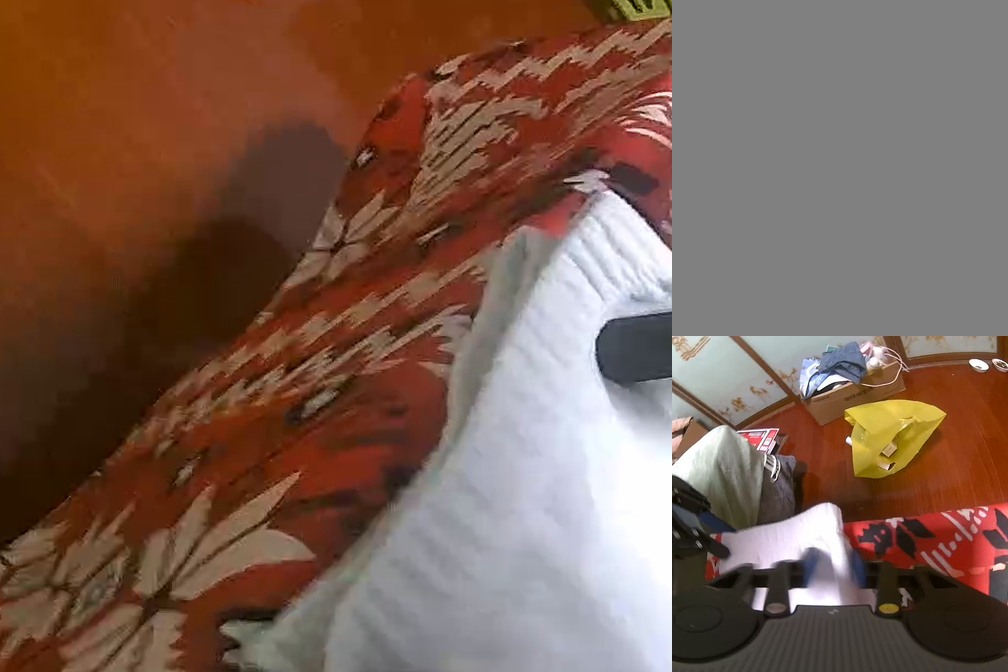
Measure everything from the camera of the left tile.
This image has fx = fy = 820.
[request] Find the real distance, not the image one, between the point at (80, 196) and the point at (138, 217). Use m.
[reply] 0.061
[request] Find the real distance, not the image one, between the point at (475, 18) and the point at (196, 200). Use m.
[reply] 0.638
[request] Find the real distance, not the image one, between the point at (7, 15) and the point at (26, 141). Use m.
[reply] 0.163
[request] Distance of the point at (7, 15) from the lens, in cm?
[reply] 76.4
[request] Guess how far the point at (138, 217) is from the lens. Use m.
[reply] 0.772
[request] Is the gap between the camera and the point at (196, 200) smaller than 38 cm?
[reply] nope
